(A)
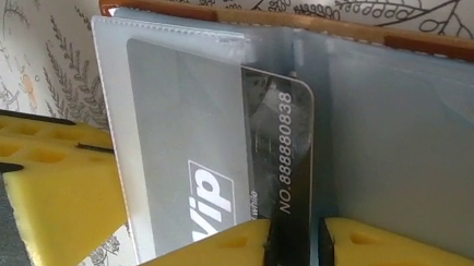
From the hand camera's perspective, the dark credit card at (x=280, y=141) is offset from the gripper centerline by 2.5 centimetres up.
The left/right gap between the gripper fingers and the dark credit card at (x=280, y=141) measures 0.4 centimetres to the left.
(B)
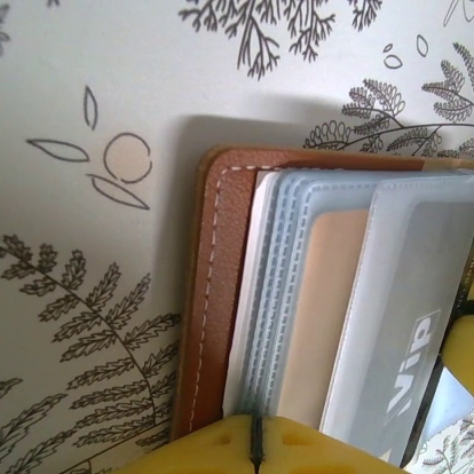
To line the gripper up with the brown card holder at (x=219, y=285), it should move 0.6 centimetres to the left and 3.7 centimetres up.
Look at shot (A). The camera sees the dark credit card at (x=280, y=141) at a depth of 8.3 centimetres.
